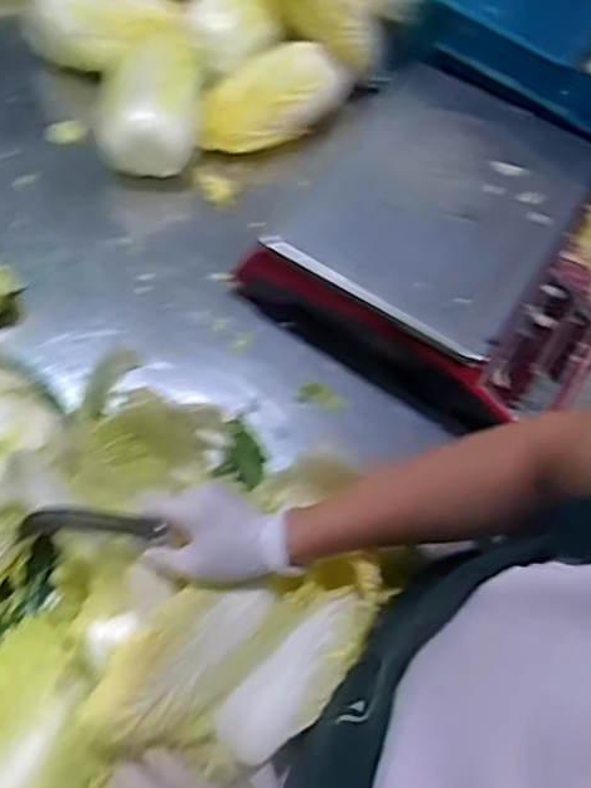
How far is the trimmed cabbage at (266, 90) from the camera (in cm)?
84.4
